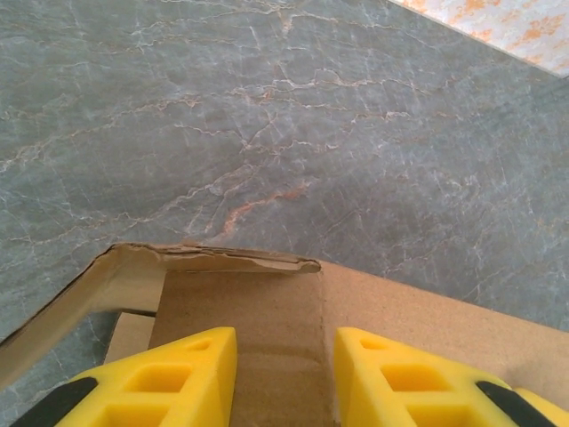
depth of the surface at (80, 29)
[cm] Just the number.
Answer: 24.0
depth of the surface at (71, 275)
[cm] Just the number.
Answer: 21.0
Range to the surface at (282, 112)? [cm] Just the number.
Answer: 30.8
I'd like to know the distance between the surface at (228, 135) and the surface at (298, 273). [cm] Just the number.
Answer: 19.6
